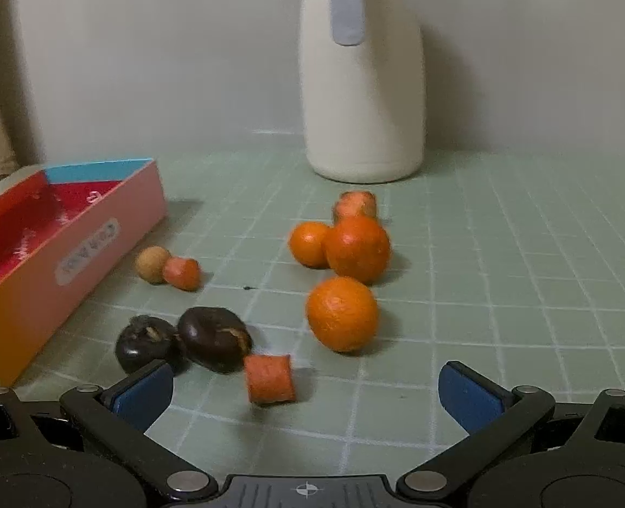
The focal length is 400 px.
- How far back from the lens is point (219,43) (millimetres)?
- 507 mm
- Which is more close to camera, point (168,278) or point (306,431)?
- point (306,431)
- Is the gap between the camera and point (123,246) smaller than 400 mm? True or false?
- true
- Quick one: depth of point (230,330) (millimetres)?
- 201 mm
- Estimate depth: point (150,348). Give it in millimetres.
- 193 mm
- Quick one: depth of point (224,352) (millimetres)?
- 195 mm
